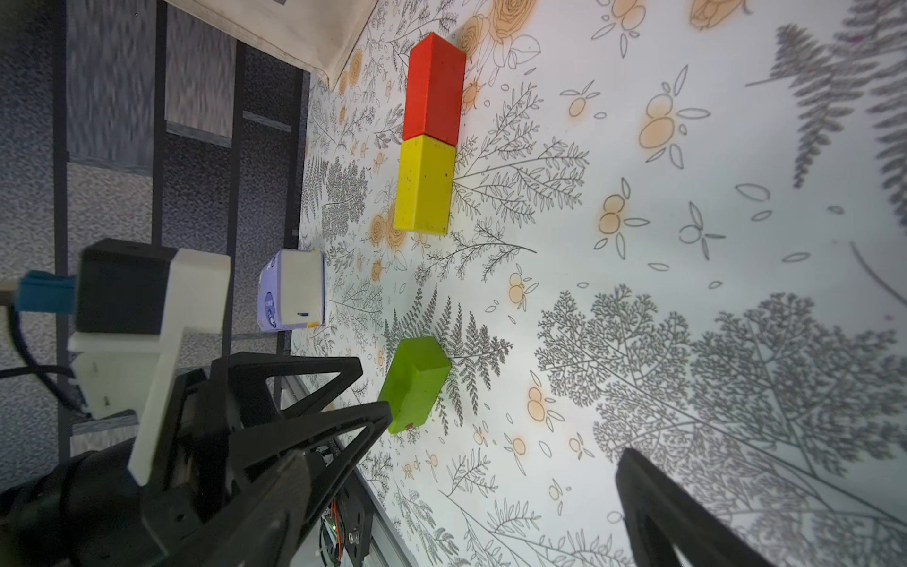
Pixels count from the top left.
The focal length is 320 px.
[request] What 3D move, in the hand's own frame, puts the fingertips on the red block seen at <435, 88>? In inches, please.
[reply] left: 0.7 inches, up: 4.1 inches, forward: 7.1 inches
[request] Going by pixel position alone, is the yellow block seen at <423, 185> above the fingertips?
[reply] yes
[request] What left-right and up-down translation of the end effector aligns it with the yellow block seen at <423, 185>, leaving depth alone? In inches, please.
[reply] left: 1.0 inches, up: 1.9 inches
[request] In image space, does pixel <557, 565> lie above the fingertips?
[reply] no
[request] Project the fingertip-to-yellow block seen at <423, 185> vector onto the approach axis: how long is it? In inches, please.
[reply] approximately 6.2 inches
